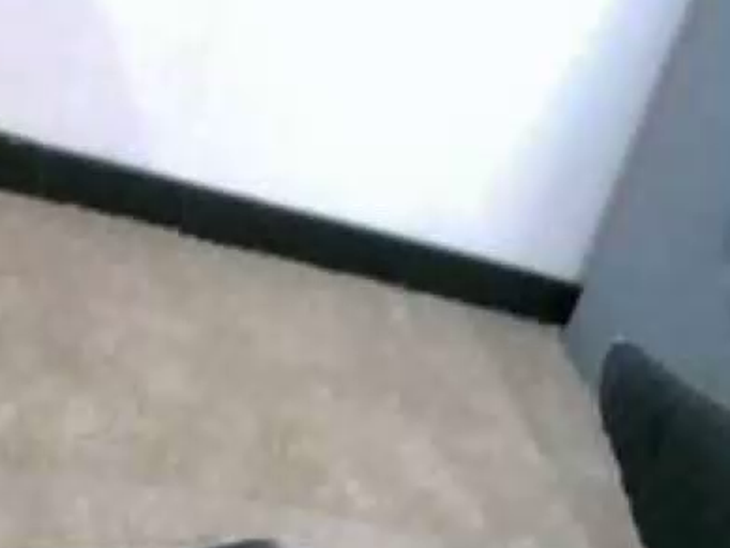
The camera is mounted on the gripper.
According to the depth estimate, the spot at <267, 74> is 1.001 meters from the camera.
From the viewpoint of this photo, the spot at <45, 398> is 0.732 meters away.
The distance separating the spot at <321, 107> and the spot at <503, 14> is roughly 0.210 meters.
